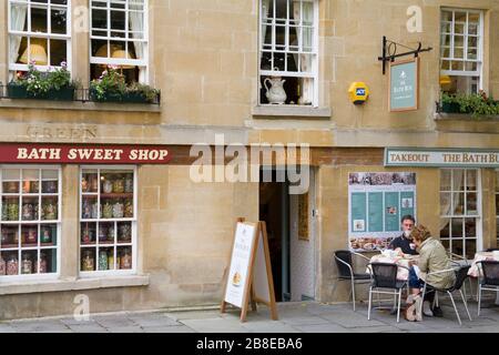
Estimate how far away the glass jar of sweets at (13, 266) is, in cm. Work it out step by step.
Edge pixels: (12, 254), (12, 275)
Physical span ≈ 31.9 cm
Span in the image = 275 − 254 = 21 px
Focal length ≈ 810 px
Distance = focal length × physical span / span in the image = 810 × 31.9 / 21 = 1230.4 cm
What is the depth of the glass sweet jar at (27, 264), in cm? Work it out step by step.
Edge pixels: (26, 253), (26, 274)
Physical span ≈ 33.0 cm
Span in the image = 274 − 253 = 21 px
Distance = focal length × physical span / span in the image = 810 × 33.0 / 21 = 1272.9 cm
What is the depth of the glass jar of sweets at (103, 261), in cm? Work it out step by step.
Edge pixels: (102, 250), (103, 270)
Physical span ≈ 32.5 cm
Span in the image = √((103 − 102)² + (270 − 250)²) = 20 px
Distance = focal length × physical span / span in the image = 810 × 32.5 / 20 = 1316.2 cm
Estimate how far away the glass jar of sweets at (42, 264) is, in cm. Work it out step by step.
Edge pixels: (43, 254), (41, 273)
Physical span ≈ 30.4 cm
Span in the image = √((43 − 41)² + (273 − 254)²) = 19 px
Distance = focal length × physical span / span in the image = 810 × 30.4 / 19 = 1296.0 cm
